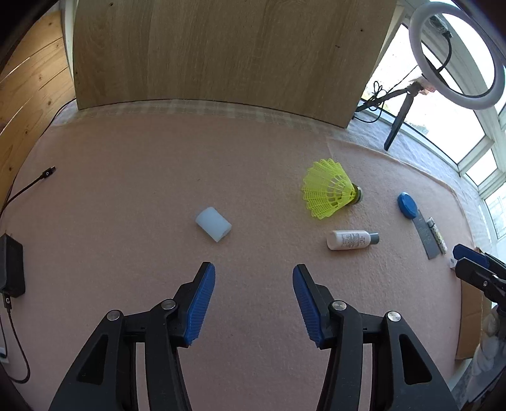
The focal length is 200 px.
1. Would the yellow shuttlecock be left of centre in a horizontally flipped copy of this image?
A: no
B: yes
B
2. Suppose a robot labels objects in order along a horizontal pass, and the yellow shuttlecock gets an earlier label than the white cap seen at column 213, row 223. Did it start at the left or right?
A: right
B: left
A
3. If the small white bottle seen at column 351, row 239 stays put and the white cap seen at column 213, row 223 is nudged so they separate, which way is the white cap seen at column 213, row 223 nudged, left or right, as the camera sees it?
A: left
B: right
A
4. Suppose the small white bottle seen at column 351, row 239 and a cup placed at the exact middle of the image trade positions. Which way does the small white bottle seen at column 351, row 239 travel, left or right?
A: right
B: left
B
